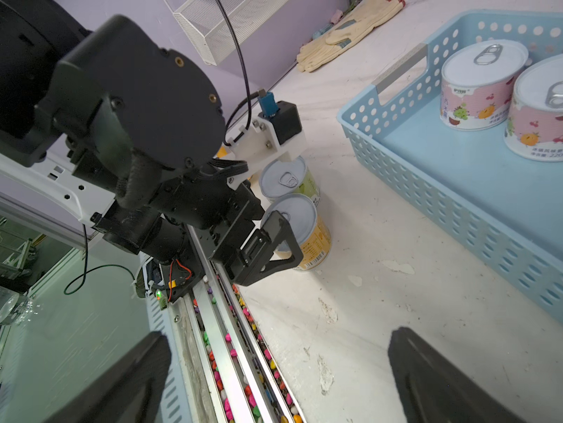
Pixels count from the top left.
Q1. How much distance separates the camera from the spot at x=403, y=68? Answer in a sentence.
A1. In this image, the depth of the spot at x=403, y=68 is roughly 12.1 inches.

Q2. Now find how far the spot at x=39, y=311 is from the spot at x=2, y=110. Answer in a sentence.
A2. Measured in 3D, the distance from the spot at x=2, y=110 to the spot at x=39, y=311 is 27.3 inches.

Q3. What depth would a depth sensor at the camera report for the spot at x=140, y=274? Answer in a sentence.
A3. The spot at x=140, y=274 lies at roughly 18.3 inches from the camera.

